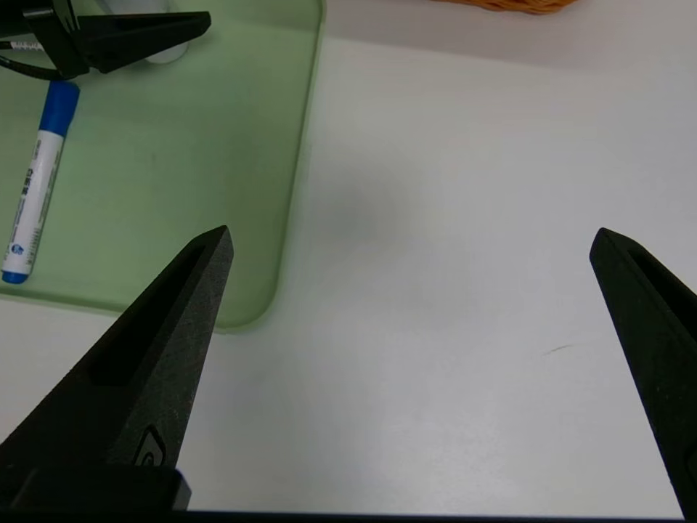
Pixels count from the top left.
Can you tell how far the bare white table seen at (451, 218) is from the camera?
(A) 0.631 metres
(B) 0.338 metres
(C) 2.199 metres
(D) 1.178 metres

B

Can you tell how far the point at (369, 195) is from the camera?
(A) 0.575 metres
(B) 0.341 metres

B

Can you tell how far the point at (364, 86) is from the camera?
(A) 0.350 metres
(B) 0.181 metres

A

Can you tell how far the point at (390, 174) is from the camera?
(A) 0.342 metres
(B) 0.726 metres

A

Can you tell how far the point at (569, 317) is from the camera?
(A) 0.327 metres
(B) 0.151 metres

A

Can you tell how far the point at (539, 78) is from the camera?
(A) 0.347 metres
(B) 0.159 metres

A

